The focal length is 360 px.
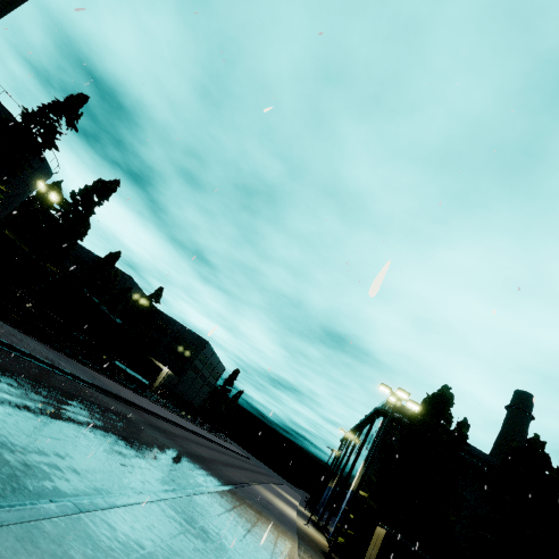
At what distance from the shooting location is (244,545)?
1359cm

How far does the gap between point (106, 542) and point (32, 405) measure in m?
7.77

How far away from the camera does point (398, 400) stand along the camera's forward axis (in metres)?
22.3

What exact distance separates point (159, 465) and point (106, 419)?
12.4 feet

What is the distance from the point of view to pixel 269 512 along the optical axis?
88.2ft

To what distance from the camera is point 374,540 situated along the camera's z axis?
1927 centimetres

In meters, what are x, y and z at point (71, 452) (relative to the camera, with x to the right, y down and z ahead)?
(-6.18, 5.08, 10.85)

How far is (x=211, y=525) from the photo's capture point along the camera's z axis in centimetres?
1304

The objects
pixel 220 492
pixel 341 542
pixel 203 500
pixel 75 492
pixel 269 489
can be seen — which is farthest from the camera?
pixel 269 489

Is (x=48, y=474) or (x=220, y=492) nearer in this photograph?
(x=48, y=474)

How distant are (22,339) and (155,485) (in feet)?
48.1

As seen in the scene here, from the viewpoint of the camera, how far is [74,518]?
6.84 metres

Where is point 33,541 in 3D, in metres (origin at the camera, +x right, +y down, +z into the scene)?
(-3.60, 3.79, 5.42)

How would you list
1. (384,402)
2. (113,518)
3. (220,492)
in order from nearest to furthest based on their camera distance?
(113,518) < (220,492) < (384,402)

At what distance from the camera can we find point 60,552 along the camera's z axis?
18.5 feet

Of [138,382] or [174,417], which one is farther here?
[174,417]

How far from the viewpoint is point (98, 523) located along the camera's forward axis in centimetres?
734

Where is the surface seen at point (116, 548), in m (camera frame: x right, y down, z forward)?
(-3.04, 4.95, 6.95)

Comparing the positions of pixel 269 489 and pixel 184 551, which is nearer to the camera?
pixel 184 551

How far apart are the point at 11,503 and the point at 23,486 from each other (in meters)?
1.07

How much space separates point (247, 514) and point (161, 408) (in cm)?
3450

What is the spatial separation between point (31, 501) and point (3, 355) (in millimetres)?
12571

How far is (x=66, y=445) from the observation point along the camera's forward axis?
11121 mm
